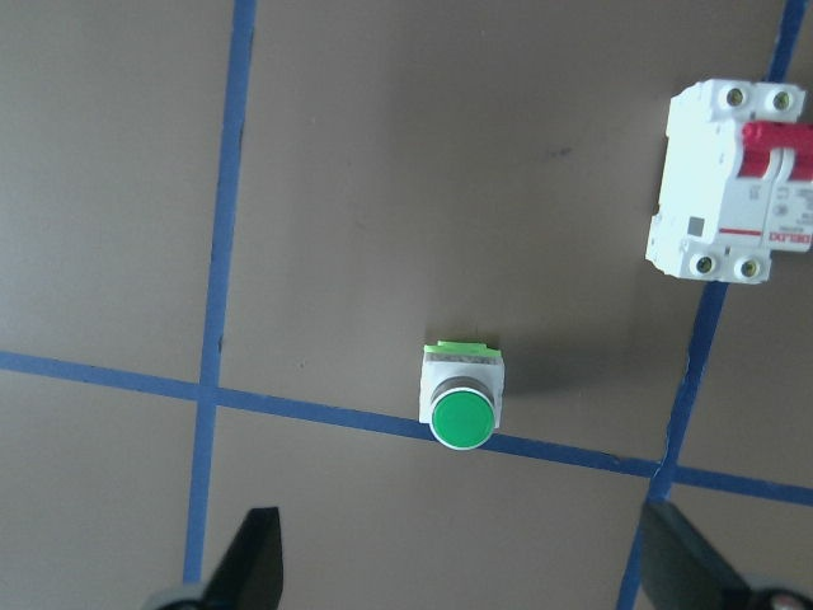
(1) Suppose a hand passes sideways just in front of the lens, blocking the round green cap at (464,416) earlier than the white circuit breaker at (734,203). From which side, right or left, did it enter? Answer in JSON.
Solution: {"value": "left"}
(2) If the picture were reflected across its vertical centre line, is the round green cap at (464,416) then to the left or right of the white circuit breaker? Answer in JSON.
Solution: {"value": "right"}
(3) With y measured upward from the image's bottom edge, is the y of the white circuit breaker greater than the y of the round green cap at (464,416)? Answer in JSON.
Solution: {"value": "yes"}
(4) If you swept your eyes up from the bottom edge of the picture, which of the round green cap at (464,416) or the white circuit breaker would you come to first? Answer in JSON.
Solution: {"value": "the round green cap"}
